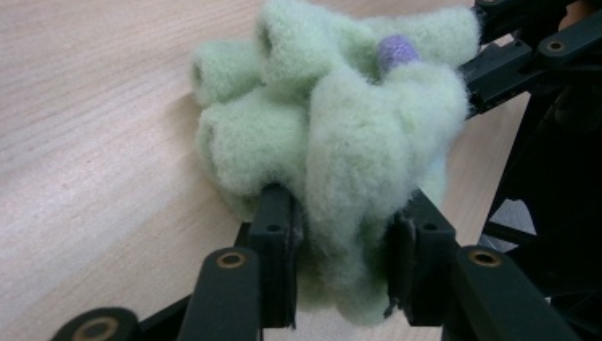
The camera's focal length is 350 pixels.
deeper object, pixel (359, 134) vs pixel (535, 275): pixel (535, 275)
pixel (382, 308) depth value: 8.9 cm
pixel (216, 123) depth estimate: 8.9 cm
